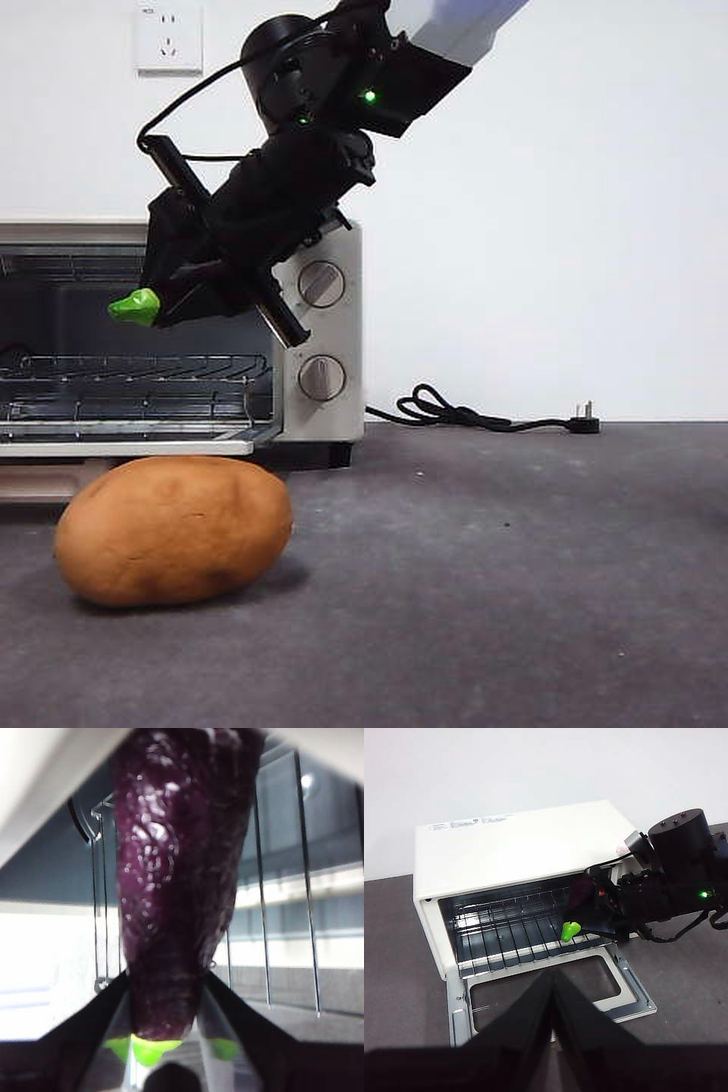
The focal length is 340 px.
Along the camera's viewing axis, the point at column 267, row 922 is 24 cm out.
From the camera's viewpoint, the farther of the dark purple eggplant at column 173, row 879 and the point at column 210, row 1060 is the point at column 210, row 1060.
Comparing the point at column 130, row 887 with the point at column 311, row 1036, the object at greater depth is the point at column 311, row 1036.
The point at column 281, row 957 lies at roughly 24 cm from the camera.
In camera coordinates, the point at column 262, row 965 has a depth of 25 cm.
